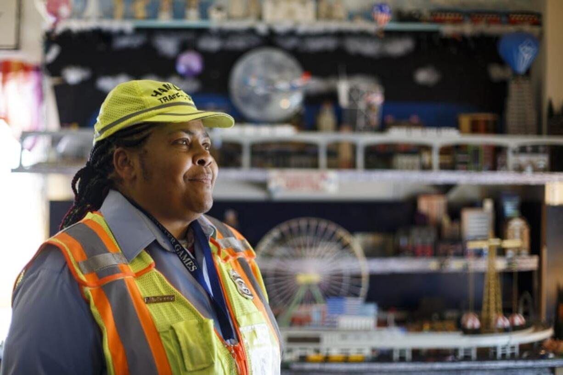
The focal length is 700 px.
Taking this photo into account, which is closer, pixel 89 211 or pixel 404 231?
pixel 89 211

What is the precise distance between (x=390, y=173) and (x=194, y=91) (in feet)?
4.56

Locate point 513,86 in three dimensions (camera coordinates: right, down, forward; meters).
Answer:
(1.48, -0.65, 4.42)

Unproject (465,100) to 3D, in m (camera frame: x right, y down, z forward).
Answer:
(1.23, -0.58, 4.66)

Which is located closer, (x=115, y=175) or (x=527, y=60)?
(x=115, y=175)

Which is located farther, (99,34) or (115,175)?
(99,34)

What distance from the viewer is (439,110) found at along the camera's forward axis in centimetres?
465

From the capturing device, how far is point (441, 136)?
4.27 metres

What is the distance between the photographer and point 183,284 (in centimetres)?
137

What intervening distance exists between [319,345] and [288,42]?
196 centimetres

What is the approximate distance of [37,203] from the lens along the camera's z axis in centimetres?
440

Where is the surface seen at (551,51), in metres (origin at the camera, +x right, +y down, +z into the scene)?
(1.74, -0.88, 4.49)

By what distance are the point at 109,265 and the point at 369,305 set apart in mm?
3257

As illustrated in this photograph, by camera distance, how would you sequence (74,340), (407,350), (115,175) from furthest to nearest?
(407,350) → (115,175) → (74,340)

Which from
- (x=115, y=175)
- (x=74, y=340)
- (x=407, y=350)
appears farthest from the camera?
(x=407, y=350)

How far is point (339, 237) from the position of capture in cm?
453

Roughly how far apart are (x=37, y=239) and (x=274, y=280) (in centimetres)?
152

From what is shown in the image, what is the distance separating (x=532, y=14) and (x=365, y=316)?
2217mm

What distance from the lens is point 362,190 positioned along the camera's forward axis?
4.64m

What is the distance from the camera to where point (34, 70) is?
4453 mm

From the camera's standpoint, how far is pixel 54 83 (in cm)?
448

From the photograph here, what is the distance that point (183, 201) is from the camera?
4.58 ft

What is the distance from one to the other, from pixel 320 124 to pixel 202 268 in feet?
10.1
